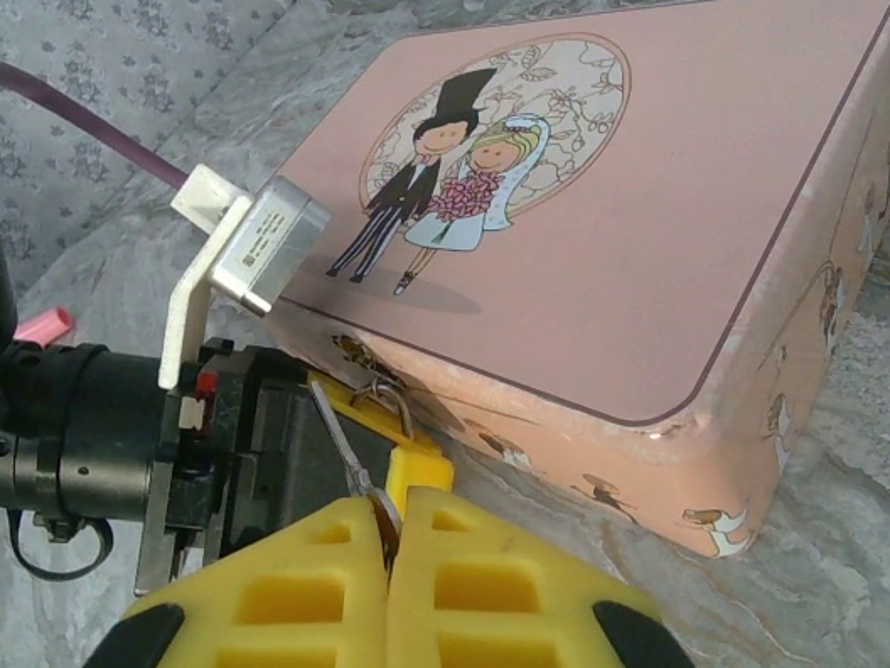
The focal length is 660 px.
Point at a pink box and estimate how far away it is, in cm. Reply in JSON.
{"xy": [600, 277], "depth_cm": 19.1}
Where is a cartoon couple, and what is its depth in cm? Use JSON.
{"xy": [450, 221], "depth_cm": 24.1}
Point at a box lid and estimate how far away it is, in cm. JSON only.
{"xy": [592, 235], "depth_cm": 20.3}
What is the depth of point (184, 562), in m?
0.208
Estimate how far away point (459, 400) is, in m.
0.217
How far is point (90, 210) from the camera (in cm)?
74.3
